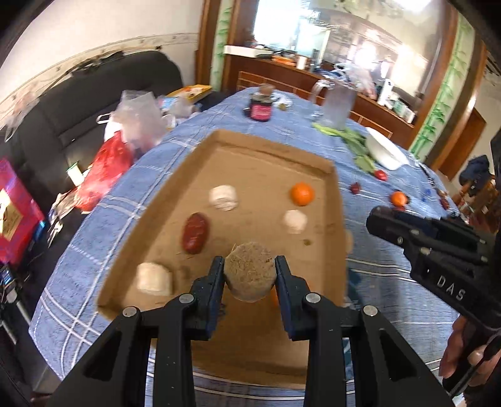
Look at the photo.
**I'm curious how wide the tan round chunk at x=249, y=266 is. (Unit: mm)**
About 28 mm.

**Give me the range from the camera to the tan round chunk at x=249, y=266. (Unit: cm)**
Roughly 10.4 cm from the viewpoint.

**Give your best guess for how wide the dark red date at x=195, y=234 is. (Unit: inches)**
Close to 1.0 in.

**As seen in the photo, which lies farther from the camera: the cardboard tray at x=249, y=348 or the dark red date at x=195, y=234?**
Looks like the dark red date.

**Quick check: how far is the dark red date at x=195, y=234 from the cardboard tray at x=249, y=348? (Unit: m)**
0.121 m

